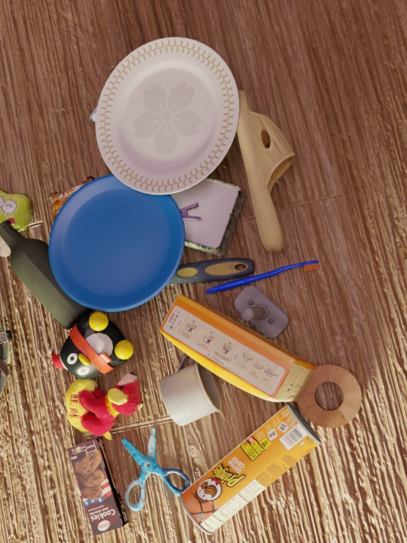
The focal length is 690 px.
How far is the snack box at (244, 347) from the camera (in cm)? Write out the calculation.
Opposite edges: (166, 314), (300, 390)
Actual size ≈ 22.5 cm
Size in pixels = √((300 - 166)² + (390 - 314)²) = 154 px
Distance from the camera = focal length · actual size / size in pixels = 690 · 22.5 / 154 = 100.8 cm
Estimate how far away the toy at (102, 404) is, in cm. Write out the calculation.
Opposite edges: (64, 402), (142, 402)
Actual size ≈ 12.5 cm
Size in pixels = 142 - 64 = 78 px
Distance from the camera = focal length · actual size / size in pixels = 690 · 12.5 / 78 = 110.6 cm
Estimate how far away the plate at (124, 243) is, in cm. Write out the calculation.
Opposite edges: (112, 175), (112, 312)
Actual size ≈ 21.6 cm
Size in pixels = 312 - 175 = 137 px
Distance from the camera = focal length · actual size / size in pixels = 690 · 21.6 / 137 = 108.8 cm
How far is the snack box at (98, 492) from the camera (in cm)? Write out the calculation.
Opposite edges: (83, 442), (112, 530)
Actual size ≈ 14.8 cm
Size in pixels = √((112 - 83)² + (530 - 442)²) = 93 px
Distance from the camera = focal length · actual size / size in pixels = 690 · 14.8 / 93 = 109.8 cm
